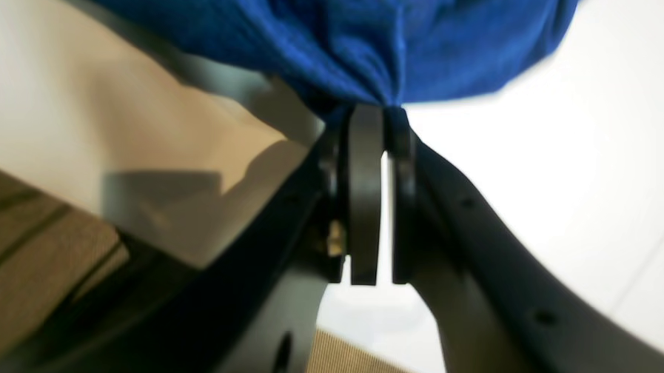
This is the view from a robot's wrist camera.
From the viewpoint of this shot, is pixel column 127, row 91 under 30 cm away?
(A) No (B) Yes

(B)

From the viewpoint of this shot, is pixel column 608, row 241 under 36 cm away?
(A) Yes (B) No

(A)

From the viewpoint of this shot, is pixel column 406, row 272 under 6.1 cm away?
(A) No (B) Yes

(A)

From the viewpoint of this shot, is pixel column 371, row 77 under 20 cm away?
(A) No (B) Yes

(B)

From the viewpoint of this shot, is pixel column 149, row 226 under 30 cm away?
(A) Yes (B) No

(A)

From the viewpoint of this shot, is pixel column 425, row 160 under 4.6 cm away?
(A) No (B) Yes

(A)

